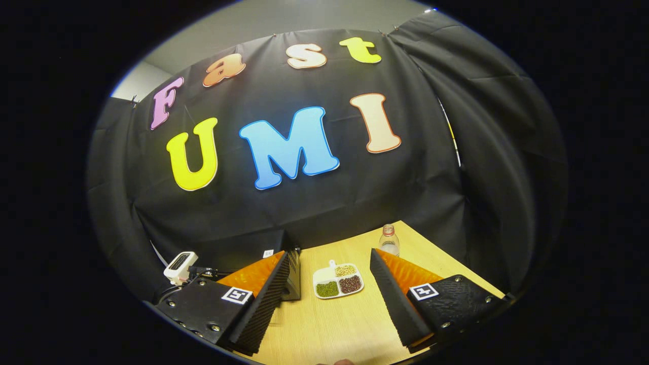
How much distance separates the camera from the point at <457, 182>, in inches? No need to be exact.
26
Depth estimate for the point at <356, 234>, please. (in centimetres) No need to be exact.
69
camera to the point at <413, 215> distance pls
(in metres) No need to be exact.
0.70
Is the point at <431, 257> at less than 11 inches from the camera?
Nope.
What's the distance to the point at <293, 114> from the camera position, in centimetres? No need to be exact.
55
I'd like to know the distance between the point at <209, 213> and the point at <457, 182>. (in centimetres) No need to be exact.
122
